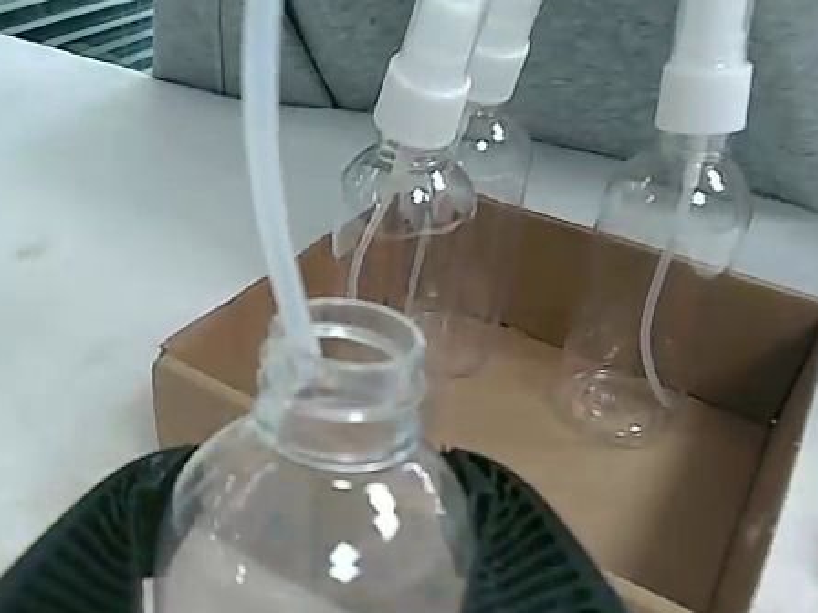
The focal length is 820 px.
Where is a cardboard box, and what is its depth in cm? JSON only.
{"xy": [676, 517], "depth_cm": 29.4}
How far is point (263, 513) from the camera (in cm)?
11.5
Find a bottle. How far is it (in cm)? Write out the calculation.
Pixel: (676, 199)
Endpoints: (612, 178), (747, 227)
Size in the image = sqrt((747 - 612)^2 + (227 - 178)^2) = 144 px
True size ≈ 4.6 cm
Depth = focal length * true size / size in the image = 820 * 4.6 / 144 = 26.2 cm
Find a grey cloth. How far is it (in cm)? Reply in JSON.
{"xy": [813, 148], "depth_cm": 43.7}
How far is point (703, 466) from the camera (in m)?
0.312
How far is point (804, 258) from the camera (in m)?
0.423
